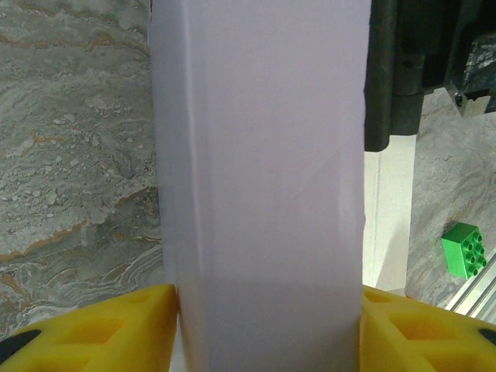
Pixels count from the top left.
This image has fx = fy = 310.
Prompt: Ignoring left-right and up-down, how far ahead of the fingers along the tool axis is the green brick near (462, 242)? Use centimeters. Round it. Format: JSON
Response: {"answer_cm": 18}

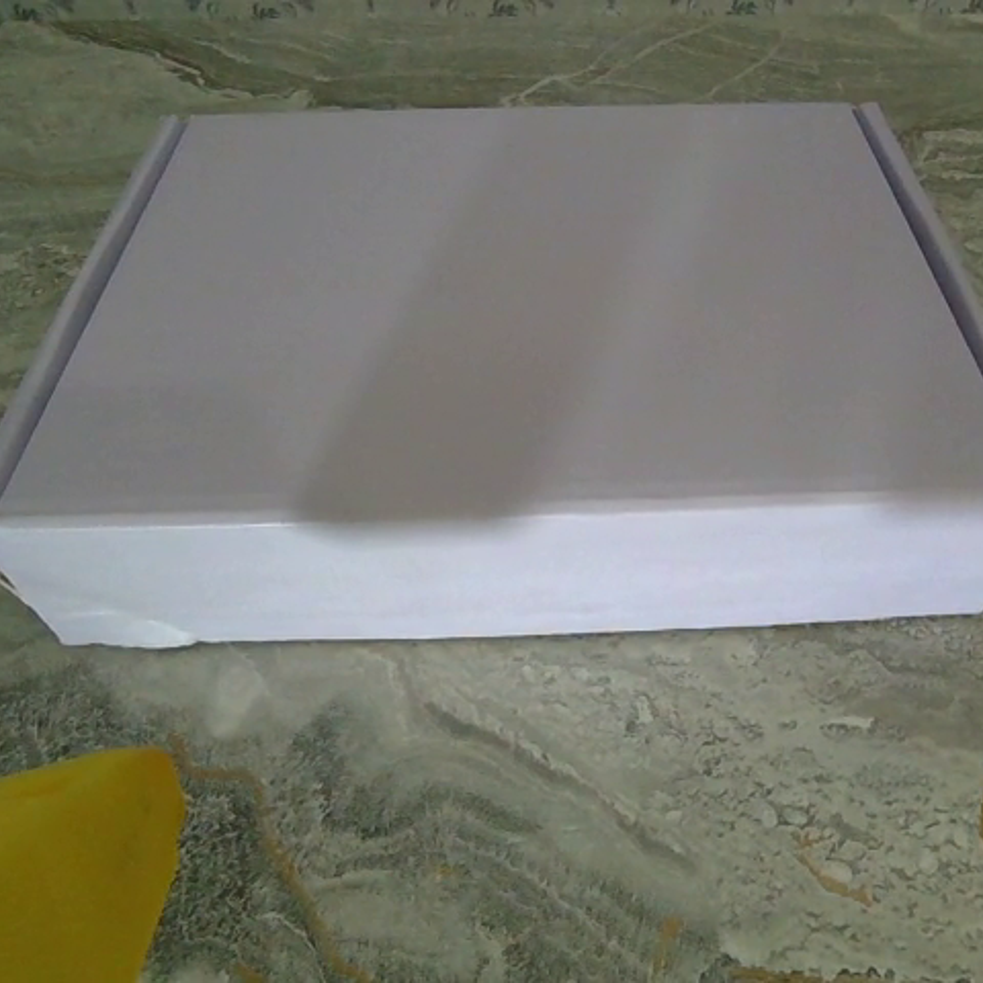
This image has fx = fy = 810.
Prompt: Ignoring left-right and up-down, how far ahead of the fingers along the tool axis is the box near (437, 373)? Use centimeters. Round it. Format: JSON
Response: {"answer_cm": 9}

